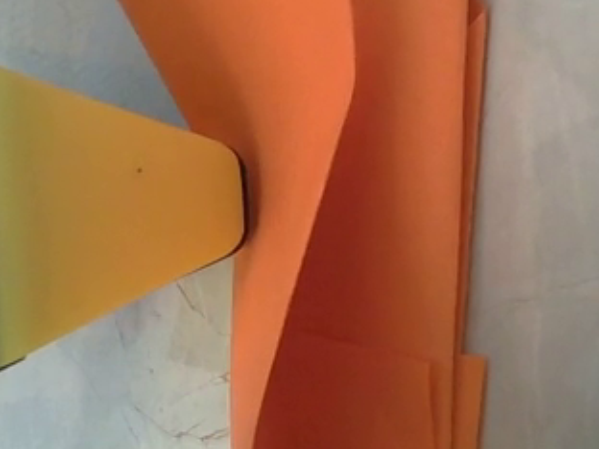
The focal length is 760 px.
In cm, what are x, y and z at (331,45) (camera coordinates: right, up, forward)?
(0.4, 2.1, 9.1)

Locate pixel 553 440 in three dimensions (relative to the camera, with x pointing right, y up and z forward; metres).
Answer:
(0.025, -0.021, 0.075)

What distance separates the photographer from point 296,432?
10.0 centimetres

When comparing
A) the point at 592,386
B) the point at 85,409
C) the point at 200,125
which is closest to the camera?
the point at 592,386

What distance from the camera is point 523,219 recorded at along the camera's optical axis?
0.08 meters

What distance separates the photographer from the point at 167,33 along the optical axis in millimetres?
115

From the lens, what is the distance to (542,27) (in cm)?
8.0

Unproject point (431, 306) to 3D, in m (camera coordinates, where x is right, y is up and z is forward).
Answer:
(0.014, -0.009, 0.085)

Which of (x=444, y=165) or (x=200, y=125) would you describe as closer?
(x=444, y=165)

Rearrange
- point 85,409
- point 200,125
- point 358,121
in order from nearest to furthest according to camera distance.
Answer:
point 358,121
point 200,125
point 85,409

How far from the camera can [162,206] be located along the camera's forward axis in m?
0.10

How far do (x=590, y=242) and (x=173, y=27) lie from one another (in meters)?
0.07

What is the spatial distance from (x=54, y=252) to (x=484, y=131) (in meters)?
0.05

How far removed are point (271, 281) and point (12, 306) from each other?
1.38 inches

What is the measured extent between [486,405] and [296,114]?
0.135 feet

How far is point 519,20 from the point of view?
0.270 feet

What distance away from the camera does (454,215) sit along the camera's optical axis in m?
0.08

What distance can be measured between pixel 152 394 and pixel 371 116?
0.07m

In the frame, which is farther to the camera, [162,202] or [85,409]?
[85,409]

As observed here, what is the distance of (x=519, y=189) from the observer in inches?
3.17

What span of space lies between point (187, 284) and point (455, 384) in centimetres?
6.2

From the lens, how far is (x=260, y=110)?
0.336 feet

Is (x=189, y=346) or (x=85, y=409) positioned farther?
(x=85, y=409)
